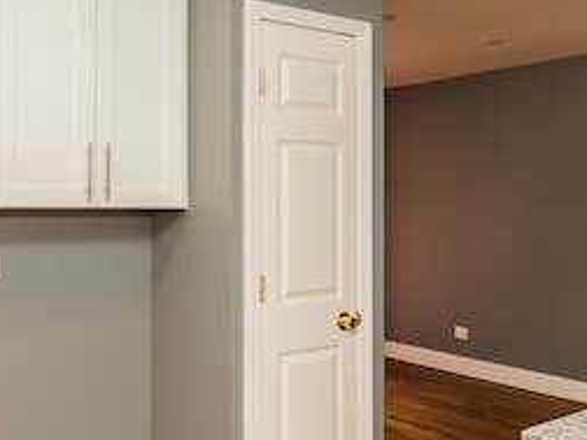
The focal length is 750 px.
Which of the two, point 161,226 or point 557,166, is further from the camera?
point 557,166

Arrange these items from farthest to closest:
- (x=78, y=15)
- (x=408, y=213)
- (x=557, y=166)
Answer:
(x=408, y=213), (x=557, y=166), (x=78, y=15)

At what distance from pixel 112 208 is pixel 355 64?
1.11m

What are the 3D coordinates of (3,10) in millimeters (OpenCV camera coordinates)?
(-976, -709, 2637)

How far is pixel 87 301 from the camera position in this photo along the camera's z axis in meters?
3.09

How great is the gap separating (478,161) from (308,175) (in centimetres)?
343

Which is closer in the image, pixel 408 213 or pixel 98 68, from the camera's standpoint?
pixel 98 68

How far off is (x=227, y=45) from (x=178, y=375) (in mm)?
1315

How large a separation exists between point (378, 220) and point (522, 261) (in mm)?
2899

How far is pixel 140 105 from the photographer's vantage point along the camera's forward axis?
9.62ft

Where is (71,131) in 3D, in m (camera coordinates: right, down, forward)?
(-0.79, -0.32, 2.78)

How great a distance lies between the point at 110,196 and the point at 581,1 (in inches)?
105

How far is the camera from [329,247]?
2990 mm

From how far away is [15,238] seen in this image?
116 inches

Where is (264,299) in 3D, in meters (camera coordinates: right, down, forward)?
(-0.10, 0.29, 2.81)

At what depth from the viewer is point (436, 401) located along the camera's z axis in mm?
5322

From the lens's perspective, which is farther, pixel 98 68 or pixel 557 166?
pixel 557 166

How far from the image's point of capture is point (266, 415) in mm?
2822

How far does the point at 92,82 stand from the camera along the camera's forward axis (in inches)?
111

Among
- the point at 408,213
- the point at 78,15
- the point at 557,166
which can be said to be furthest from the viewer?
the point at 408,213

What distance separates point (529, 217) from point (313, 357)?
3.19 metres

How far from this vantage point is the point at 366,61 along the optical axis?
3064 mm

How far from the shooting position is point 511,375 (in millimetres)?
5730
